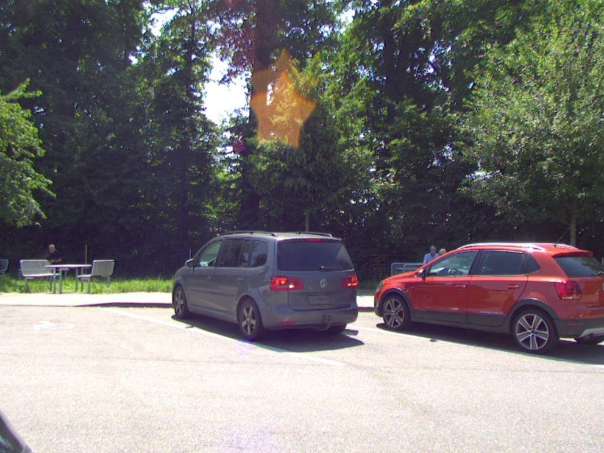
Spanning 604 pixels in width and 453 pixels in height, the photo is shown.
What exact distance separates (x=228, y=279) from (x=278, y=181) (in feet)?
29.1

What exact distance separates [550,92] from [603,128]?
3.69 metres

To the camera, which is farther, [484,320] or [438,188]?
[438,188]

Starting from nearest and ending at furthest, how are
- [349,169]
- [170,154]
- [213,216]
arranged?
[349,169]
[170,154]
[213,216]

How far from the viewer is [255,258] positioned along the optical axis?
9.36 meters

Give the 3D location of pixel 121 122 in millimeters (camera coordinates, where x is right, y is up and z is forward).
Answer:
(-8929, 4964, 29219)

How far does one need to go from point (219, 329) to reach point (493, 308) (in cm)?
425

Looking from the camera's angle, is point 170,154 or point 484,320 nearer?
point 484,320

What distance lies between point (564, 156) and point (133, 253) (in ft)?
58.4

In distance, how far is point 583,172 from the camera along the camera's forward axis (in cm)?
1755

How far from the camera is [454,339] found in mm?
9601

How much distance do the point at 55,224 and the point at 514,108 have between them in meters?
18.6

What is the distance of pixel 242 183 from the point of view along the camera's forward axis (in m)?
25.4

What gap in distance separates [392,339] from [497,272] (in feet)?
5.90

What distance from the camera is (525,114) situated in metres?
17.5

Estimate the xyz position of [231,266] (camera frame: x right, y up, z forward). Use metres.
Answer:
(-1.14, -0.62, 9.72)

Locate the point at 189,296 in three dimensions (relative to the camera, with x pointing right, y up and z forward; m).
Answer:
(-2.08, -1.24, 10.94)

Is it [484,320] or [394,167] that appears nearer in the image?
[484,320]

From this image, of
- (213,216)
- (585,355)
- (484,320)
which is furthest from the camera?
(213,216)

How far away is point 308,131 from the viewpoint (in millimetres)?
18782

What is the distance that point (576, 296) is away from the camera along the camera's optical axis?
8390 mm

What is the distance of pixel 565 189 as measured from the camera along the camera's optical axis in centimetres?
1801

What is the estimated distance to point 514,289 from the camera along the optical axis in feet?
29.3
